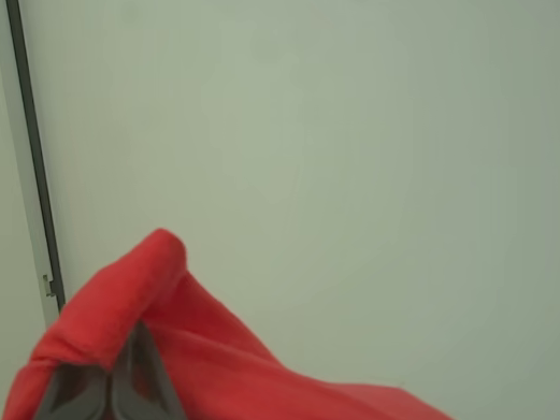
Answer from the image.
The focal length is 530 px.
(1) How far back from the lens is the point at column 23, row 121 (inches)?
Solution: 28.8 in
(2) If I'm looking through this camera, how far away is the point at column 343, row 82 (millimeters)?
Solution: 556 mm
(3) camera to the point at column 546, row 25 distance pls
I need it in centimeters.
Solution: 46.2 cm
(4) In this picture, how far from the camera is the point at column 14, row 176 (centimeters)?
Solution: 72.0 cm
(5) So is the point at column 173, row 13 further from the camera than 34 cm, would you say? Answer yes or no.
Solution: Yes
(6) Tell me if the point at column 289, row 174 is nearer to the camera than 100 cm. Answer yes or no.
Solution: Yes
